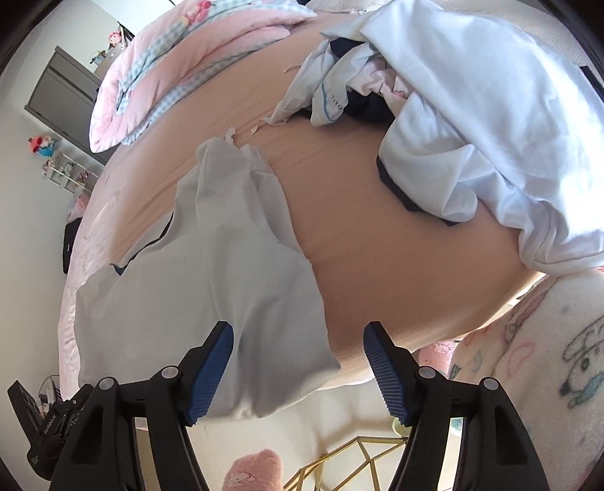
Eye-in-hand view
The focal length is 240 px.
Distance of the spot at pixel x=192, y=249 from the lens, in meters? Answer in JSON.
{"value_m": 0.176}
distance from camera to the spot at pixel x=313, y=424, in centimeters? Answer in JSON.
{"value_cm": 47.4}
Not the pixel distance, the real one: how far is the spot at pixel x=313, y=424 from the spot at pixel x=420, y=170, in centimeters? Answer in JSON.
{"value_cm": 61.1}
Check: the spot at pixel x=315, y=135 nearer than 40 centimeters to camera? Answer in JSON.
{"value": true}
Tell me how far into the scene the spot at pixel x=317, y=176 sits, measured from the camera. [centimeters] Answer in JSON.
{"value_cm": 19.3}
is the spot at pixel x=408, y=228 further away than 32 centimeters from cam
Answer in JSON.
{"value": false}
